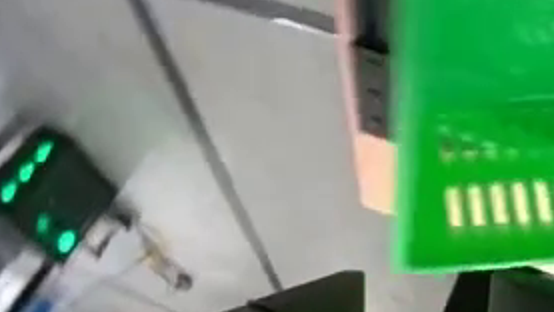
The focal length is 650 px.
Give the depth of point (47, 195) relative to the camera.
It's roughly 312.7 cm from the lens.
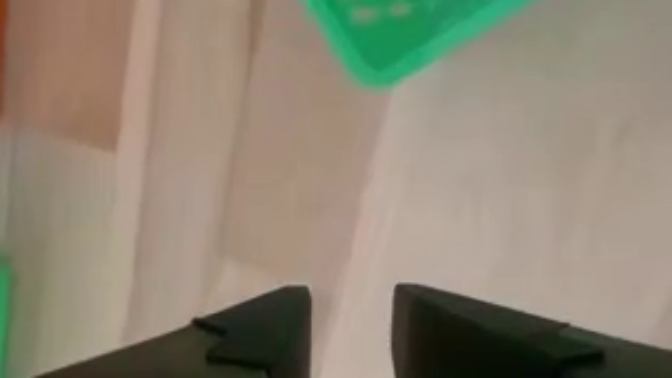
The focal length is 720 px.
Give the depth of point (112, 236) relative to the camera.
It's roughly 26.8 cm from the lens.
